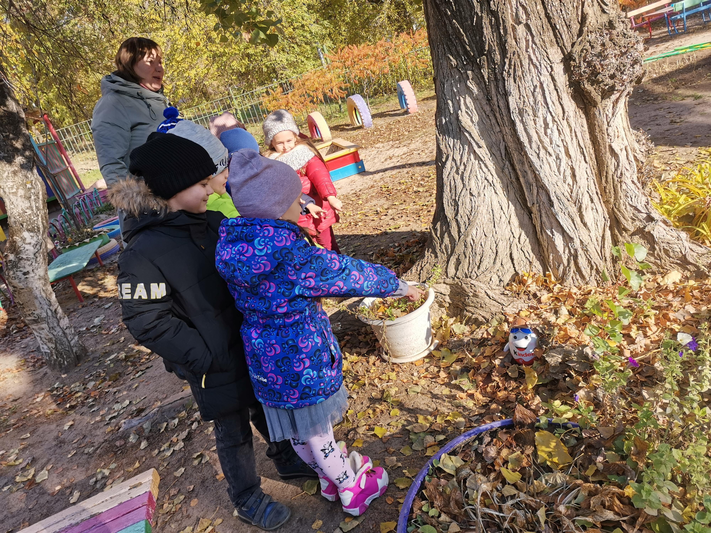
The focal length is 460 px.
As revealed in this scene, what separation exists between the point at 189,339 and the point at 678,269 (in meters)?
2.88

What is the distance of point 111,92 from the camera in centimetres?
292

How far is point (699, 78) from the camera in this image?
301 inches

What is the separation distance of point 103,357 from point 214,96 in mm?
19034

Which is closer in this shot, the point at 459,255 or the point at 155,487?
the point at 155,487

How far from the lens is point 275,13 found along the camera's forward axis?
56.9 ft

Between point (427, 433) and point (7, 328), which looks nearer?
point (427, 433)

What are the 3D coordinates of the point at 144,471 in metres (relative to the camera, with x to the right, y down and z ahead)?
(-1.27, 1.24, 2.77)

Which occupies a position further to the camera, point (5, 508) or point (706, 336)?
point (5, 508)

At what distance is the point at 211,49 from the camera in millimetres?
17875

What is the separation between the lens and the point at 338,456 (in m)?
2.07

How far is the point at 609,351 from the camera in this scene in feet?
7.72

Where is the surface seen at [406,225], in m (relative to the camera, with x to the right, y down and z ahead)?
(0.60, -0.48, 5.39)

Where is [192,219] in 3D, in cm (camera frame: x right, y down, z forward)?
(-69, -20, 193)

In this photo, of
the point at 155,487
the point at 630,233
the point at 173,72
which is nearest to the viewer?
the point at 155,487

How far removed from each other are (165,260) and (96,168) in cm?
1774

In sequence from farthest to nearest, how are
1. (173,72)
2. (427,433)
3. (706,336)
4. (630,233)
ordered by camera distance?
(173,72) → (630,233) → (427,433) → (706,336)

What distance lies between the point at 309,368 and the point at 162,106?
234cm

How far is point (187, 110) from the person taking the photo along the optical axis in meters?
17.2

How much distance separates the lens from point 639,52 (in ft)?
8.53

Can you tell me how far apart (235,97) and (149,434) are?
16.0m

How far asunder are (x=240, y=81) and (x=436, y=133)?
787 inches

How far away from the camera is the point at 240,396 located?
2016 millimetres
